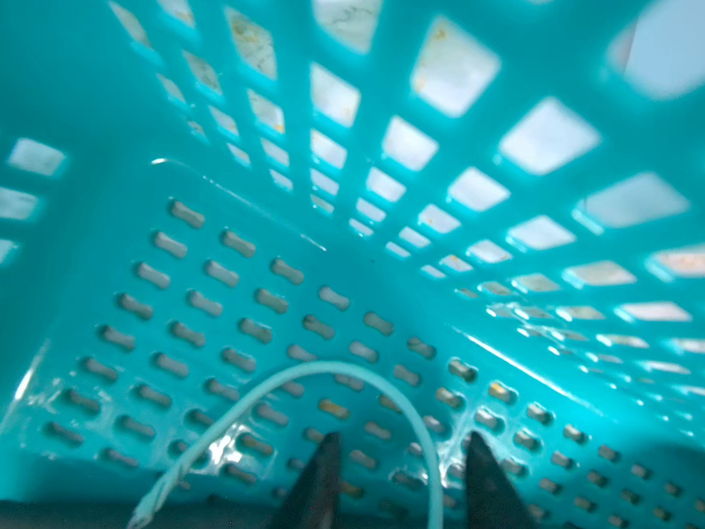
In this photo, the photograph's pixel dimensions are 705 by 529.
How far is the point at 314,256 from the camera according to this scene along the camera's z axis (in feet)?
0.327

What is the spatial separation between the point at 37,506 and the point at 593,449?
15.9 centimetres

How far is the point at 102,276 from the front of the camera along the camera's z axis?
0.322ft

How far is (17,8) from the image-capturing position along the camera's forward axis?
57 mm

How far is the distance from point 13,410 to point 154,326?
38 millimetres

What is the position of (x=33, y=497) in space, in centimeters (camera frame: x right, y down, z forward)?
(-8.1, 5.6, 10.0)

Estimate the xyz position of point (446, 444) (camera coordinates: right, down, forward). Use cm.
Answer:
(3.0, 5.3, 10.3)

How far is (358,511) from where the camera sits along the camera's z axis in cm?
10.2

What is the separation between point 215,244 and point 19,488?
76mm

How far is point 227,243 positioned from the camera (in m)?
0.100

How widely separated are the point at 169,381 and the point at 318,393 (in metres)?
0.041

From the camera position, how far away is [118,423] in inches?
3.97

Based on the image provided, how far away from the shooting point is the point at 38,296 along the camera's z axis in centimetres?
9.5

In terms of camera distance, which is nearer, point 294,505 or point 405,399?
point 294,505

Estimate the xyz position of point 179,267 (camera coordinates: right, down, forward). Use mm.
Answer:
(-46, 1, 99)

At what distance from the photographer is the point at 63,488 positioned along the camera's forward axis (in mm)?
100

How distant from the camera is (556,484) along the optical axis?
0.346 feet

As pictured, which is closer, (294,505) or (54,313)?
(294,505)

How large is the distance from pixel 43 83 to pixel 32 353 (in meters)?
0.065

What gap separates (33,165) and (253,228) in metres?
0.045
